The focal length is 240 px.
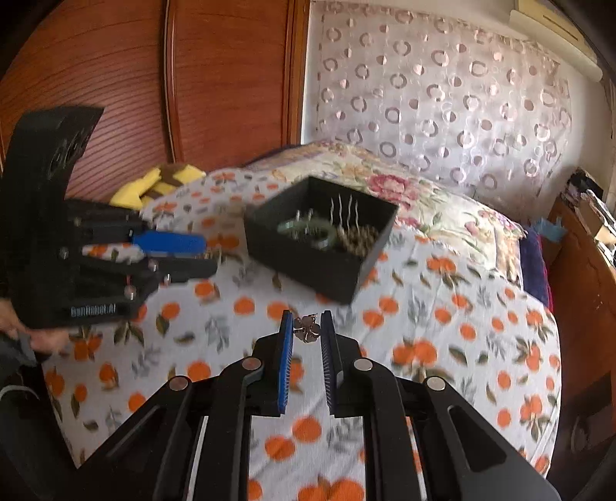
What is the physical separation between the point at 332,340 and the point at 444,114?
6.758 feet

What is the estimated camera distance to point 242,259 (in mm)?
263

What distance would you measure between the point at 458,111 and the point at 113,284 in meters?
2.116

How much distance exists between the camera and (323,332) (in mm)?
103

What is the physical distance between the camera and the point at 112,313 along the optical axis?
81 mm

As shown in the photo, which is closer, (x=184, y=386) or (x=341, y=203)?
(x=184, y=386)

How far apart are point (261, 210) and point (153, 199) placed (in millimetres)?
471

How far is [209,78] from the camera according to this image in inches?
27.54

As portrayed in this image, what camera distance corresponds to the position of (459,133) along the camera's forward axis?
1402mm

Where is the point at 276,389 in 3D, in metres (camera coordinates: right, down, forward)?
(-0.010, 0.043, 0.070)

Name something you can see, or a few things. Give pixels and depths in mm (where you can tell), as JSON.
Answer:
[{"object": "small flower-shaped brooch", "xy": [307, 328], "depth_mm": 119}, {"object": "box", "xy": [308, 266], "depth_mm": 215}, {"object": "wooden wardrobe", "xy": [154, 77]}]

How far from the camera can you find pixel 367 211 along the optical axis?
28.6cm

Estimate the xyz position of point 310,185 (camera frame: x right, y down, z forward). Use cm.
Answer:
(0.4, -9.9, 30.6)

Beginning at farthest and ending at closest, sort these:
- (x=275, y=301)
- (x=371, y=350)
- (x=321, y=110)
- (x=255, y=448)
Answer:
(x=321, y=110) > (x=275, y=301) > (x=371, y=350) > (x=255, y=448)

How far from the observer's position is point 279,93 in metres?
1.073

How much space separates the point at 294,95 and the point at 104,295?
1471mm

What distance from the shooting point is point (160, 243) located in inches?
5.99

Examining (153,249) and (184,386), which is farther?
(153,249)
